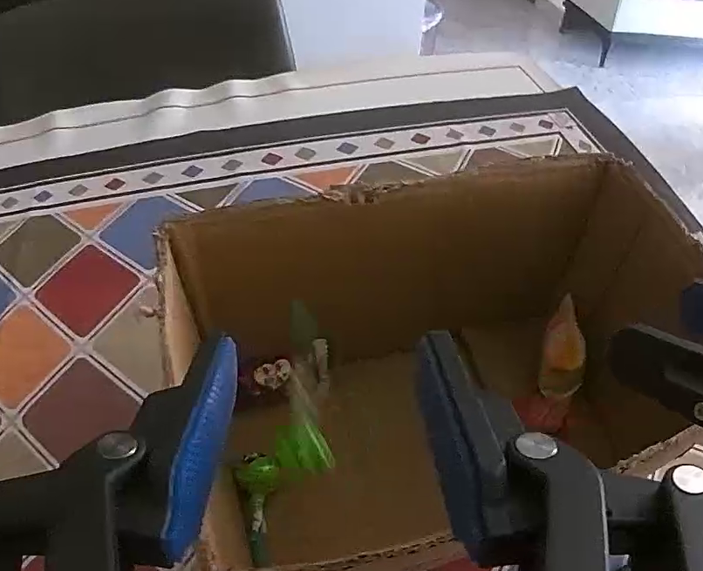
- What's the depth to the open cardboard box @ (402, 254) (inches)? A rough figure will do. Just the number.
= 10
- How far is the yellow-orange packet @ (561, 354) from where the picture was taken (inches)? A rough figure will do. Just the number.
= 12
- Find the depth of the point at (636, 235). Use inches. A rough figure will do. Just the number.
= 10
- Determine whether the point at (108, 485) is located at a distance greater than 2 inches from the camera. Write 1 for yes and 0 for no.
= 1
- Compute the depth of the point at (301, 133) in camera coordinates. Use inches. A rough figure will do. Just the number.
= 20
